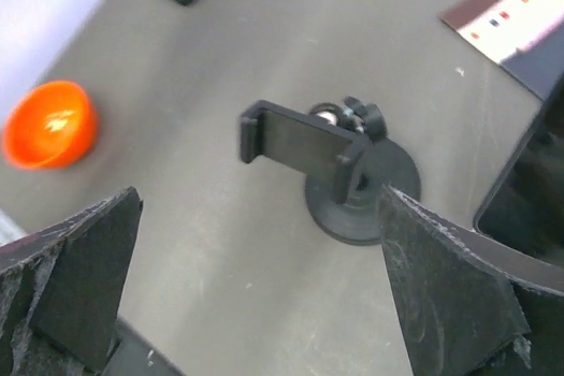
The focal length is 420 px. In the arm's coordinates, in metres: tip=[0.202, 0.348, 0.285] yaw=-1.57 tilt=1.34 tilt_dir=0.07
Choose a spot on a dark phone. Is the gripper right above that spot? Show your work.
Dark phone: pixel (560, 157)
Going straight down, the gripper lands at: (344, 289)
Error right in the picture ~ 0.155 m
Error up in the picture ~ 0.059 m
Picture right, in the arm's axes = (cos(yaw), sin(yaw)) = (cos(-1.57), sin(-1.57)) = (0.001, -1.000)
Picture up, in the arm's axes = (-sin(yaw), cos(yaw)) = (1.000, 0.001)
Move = error right * picture right + error up * picture up = 0.155 * (0.001, -1.000) + 0.059 * (1.000, 0.001) = (0.059, -0.155) m
Goal = tip + move = (0.202, 0.348) + (0.059, -0.155) = (0.261, 0.193) m
Length of the move = sqrt(0.059**2 + (-0.155)**2) = 0.166 m
Lined up (within 0.02 m)? 0.166 >= 0.02, so no
